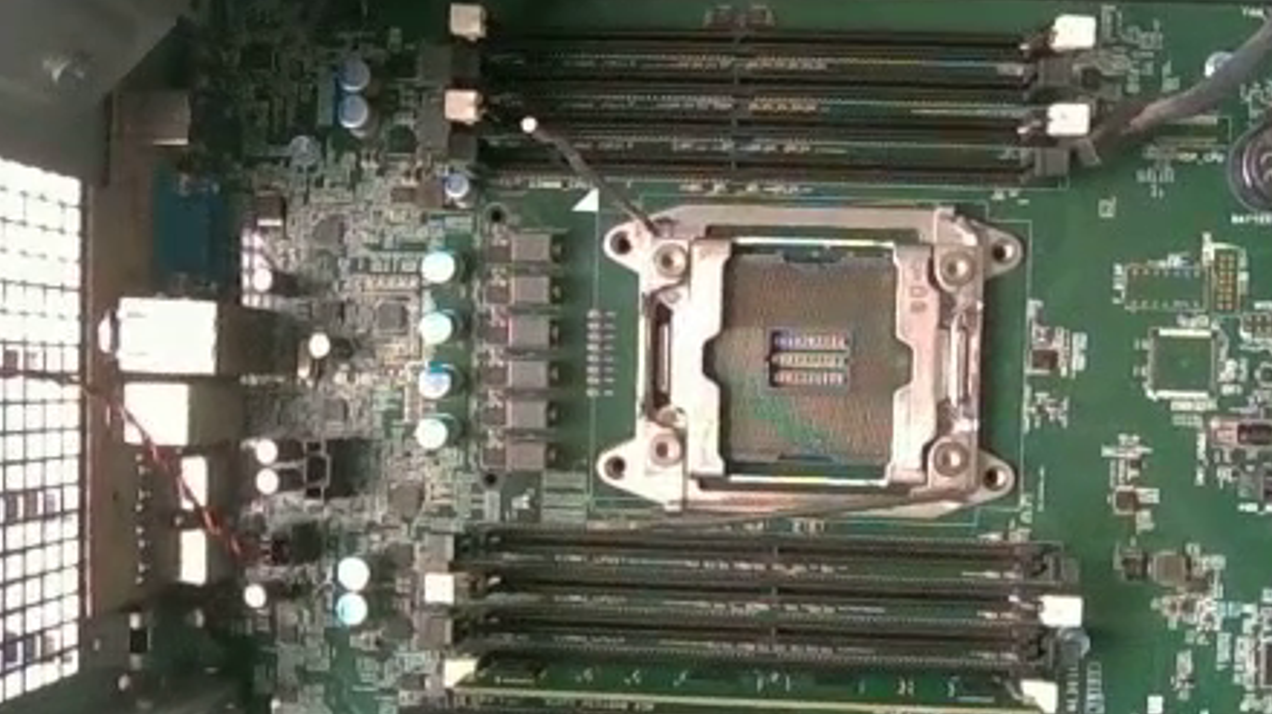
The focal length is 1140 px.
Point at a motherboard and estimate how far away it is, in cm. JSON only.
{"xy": [750, 403], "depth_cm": 28.2}
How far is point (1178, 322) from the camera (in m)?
0.281
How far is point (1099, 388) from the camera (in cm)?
28.2
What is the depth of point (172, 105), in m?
0.265
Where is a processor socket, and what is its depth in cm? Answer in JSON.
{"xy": [808, 336], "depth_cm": 28.2}
